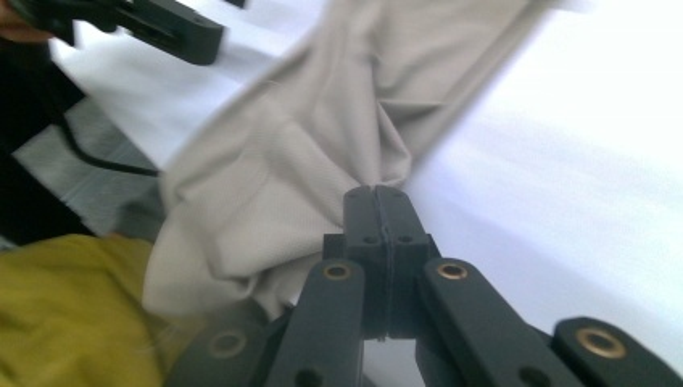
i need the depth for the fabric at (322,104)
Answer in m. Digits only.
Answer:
0.179
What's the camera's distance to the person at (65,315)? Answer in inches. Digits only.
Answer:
9.4
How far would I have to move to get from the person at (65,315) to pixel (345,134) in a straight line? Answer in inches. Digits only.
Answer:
9.3
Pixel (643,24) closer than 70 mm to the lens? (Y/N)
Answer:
N.
